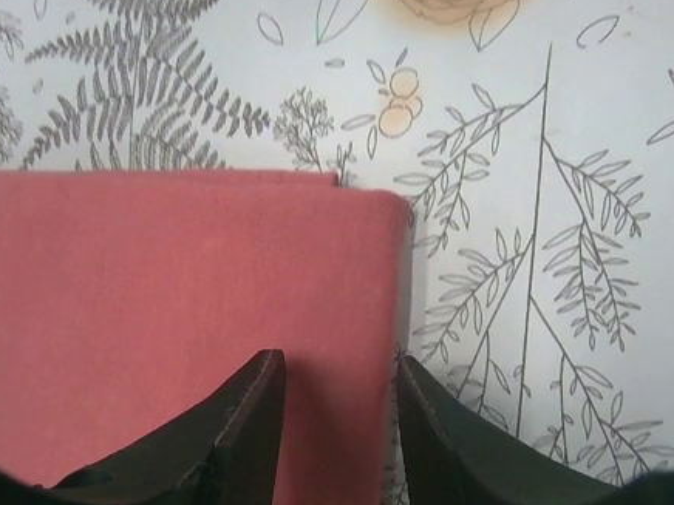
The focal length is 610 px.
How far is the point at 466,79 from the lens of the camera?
0.533 ft

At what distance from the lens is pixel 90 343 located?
0.168 meters

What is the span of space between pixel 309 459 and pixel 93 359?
0.221 ft

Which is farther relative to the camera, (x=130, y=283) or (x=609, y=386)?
(x=130, y=283)

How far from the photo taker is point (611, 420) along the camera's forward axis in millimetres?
141

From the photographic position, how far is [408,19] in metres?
0.170

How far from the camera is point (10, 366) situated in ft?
0.578

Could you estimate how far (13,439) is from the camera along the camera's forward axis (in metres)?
0.173

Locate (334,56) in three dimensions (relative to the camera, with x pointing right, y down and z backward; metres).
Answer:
(-0.001, -0.056, -0.176)

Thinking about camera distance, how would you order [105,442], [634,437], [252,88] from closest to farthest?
[634,437] → [105,442] → [252,88]

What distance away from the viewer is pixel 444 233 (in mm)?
160

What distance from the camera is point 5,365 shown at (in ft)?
0.581

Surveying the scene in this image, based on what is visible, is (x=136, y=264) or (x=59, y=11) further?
(x=59, y=11)

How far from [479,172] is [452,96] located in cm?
2.2

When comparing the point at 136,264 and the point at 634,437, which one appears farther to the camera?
the point at 136,264

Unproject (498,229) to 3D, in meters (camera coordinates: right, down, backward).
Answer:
(0.041, -0.006, -0.155)

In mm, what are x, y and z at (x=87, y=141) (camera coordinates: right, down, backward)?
(-83, -37, -203)

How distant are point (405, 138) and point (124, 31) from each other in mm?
104

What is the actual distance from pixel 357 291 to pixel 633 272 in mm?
66

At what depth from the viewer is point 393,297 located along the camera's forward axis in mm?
153

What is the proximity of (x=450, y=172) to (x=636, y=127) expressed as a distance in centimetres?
4.6

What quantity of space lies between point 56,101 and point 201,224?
8.8 centimetres

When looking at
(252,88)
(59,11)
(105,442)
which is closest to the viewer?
(105,442)
